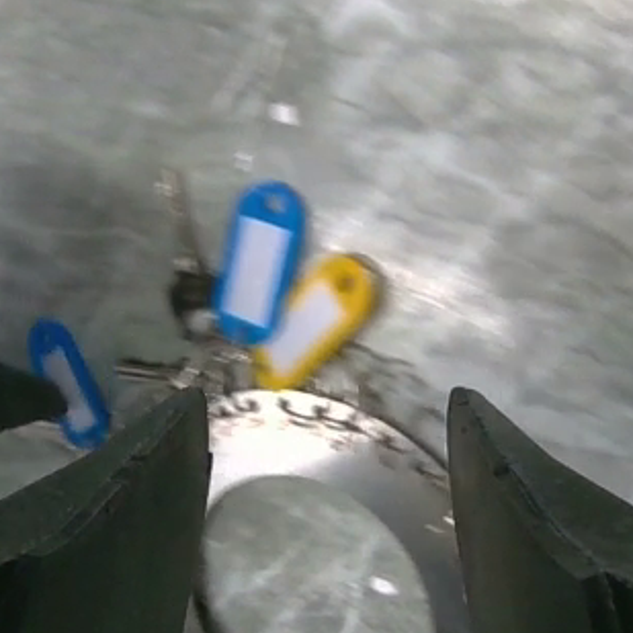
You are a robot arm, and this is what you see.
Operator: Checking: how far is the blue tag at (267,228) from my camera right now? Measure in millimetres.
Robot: The distance from the camera to the blue tag at (267,228) is 232 millimeters.
